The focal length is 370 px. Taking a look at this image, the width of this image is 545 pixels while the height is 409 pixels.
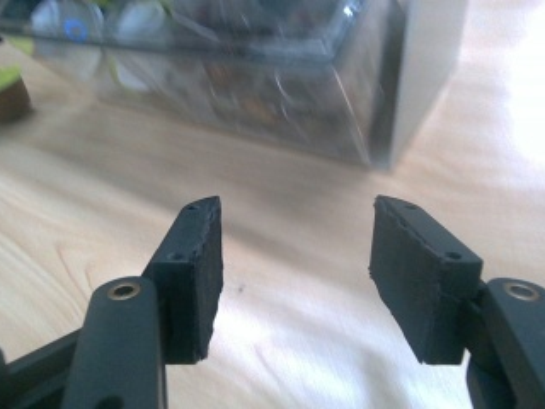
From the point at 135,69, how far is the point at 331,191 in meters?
0.137

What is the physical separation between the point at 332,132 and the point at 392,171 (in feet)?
0.137

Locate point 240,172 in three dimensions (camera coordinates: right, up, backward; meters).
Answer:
(-0.018, 0.018, -0.212)

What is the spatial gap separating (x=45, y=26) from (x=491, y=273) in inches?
11.52

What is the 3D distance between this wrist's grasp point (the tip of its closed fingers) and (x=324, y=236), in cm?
6.2

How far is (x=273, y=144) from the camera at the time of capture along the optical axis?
0.730 ft

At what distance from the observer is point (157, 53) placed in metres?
0.183

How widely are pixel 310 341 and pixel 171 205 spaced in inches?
4.28

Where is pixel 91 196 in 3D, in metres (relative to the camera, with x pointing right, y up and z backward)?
(-0.110, 0.005, -0.223)

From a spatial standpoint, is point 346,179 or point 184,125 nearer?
point 346,179

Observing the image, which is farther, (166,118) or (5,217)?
(166,118)

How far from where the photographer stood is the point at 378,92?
0.536ft

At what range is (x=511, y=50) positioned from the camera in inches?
9.87

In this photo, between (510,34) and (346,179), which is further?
(510,34)

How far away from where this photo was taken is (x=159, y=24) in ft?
0.694

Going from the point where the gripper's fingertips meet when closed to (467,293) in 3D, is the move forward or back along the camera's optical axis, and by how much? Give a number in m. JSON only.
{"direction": "back", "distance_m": 0.042}

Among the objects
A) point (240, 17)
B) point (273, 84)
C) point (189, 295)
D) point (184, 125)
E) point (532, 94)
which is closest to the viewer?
point (189, 295)

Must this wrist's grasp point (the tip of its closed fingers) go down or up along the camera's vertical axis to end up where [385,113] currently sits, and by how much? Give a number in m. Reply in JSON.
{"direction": "up", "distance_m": 0.049}

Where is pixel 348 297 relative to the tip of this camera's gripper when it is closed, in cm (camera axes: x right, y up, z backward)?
(2.3, -3.1, -3.5)

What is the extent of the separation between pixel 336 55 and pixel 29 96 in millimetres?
317

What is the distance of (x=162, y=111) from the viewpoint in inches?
10.51

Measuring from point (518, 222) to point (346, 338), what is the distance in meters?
0.091

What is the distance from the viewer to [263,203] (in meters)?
0.193

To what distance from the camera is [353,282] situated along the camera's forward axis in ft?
0.500

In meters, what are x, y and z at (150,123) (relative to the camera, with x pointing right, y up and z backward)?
(-0.090, 0.060, -0.272)

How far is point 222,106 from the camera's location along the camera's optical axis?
0.684ft

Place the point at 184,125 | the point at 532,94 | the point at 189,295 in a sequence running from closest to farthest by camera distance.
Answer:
the point at 189,295
the point at 532,94
the point at 184,125
